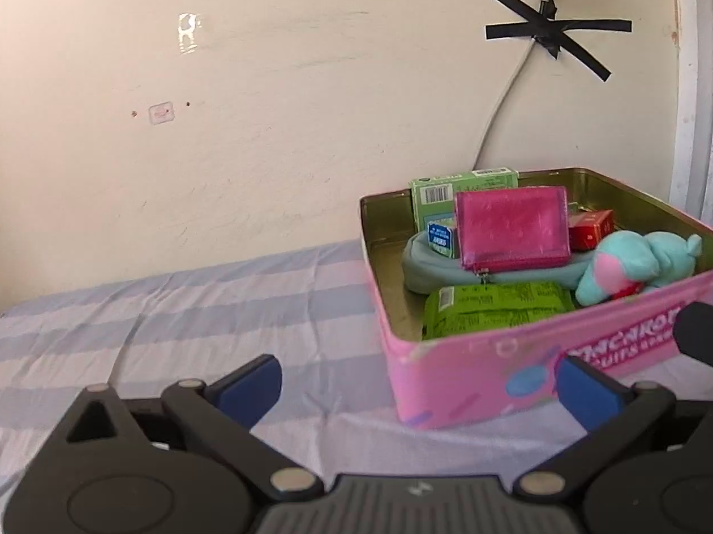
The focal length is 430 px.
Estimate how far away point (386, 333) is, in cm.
23.6
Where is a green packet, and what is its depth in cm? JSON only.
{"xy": [496, 307], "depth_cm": 30.8}
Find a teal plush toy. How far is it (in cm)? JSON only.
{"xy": [638, 265], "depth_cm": 27.6}
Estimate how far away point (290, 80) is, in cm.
42.5
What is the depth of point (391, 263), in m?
0.449
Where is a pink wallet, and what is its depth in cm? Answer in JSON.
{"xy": [513, 237], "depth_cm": 34.0}
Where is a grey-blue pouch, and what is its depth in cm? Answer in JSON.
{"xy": [428, 273], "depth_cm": 36.2}
